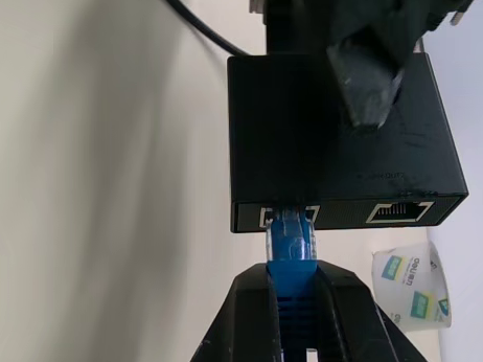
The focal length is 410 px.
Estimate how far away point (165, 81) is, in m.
0.20
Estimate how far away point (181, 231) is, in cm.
18.5
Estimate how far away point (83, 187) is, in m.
0.14
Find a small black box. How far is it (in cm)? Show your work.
Position in the image: (299, 154)
Edges: (230, 144), (451, 137)
Apparent size = sqrt((451 - 230)**2 + (144 - 137)**2) = 221 px
Actual size ~ 5.4 cm
Depth = focal length * actual size / apparent size = 410 * 5.4 / 221 = 10.0 cm
